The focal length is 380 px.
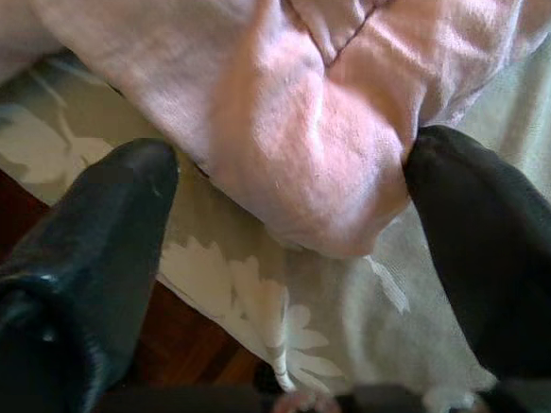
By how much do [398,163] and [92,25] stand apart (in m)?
0.075

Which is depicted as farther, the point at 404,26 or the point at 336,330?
the point at 336,330

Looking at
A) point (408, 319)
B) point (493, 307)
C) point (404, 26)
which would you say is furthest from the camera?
point (408, 319)

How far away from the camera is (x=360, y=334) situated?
12.8cm

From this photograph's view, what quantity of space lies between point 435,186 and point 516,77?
6.5 cm

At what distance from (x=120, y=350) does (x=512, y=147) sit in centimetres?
12.3

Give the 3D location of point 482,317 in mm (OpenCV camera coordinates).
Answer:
(39, 21, 70)

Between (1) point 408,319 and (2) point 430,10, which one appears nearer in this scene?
(2) point 430,10

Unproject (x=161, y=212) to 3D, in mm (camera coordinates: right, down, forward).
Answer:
(-27, 1, 88)

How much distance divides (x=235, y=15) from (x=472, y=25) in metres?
0.054

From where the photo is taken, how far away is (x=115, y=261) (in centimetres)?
6.3

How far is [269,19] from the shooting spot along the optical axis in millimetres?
81

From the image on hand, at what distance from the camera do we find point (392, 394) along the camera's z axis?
0.174 feet

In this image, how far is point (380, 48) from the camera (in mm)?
88

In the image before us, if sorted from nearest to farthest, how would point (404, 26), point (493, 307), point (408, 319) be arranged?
point (493, 307)
point (404, 26)
point (408, 319)

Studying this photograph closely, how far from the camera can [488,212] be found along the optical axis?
0.067 metres

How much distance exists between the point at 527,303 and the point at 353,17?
0.230 feet

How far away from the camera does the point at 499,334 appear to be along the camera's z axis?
0.067m

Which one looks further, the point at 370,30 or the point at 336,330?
the point at 336,330

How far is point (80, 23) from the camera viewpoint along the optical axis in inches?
2.87

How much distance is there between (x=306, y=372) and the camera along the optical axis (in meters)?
0.136

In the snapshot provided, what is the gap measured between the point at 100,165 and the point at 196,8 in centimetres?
3.7

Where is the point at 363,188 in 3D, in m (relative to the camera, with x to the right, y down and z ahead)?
(0.021, -0.004, 0.091)
